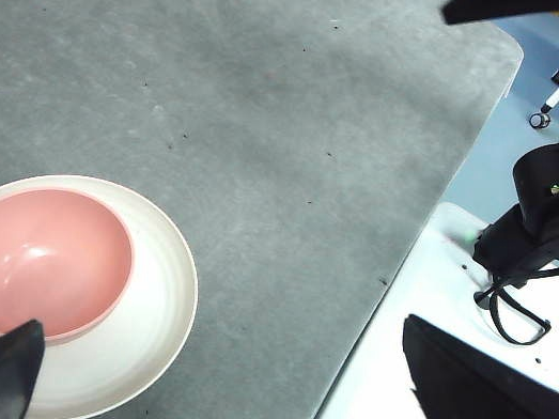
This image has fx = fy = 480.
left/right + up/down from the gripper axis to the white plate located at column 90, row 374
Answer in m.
0.10 m left, 0.16 m down

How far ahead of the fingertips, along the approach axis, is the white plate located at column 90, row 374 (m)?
About 0.18 m

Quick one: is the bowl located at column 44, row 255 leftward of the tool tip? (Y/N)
Y

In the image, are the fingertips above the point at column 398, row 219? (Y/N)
N

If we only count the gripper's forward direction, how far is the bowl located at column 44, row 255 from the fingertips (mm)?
About 248 mm

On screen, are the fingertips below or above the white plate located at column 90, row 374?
Above

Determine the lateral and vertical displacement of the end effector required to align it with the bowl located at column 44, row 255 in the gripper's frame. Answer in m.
0.15 m left, 0.10 m down

